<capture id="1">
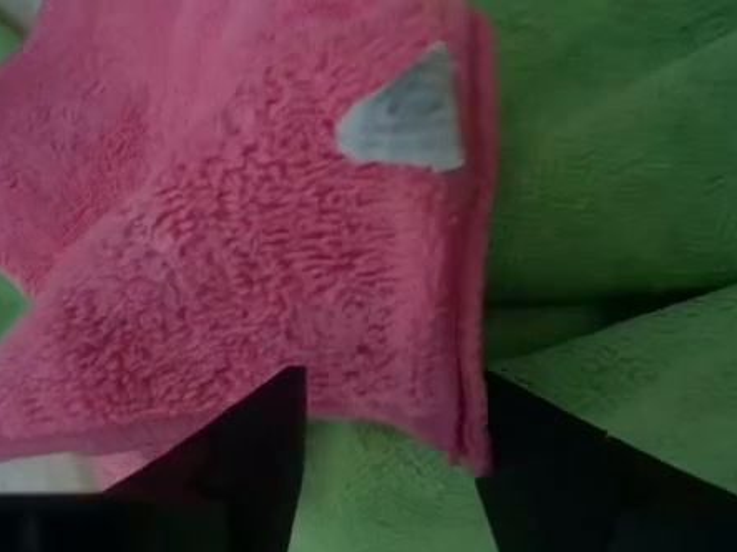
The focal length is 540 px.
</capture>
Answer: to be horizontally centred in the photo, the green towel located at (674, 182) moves left.
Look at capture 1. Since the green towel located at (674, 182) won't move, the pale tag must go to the right in the image to meet it.
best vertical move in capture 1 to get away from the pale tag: down
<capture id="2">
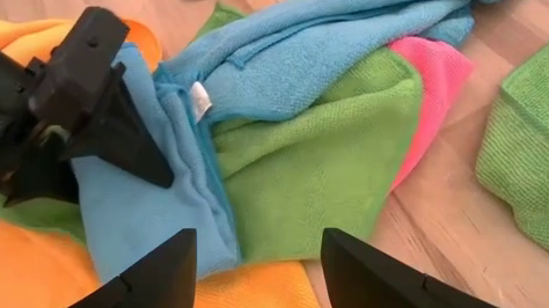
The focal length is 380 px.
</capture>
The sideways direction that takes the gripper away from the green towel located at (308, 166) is left.
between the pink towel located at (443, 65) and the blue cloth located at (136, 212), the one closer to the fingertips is the blue cloth.
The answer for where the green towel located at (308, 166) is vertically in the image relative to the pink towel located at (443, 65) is down.
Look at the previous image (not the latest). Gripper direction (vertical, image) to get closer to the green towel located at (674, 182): up.
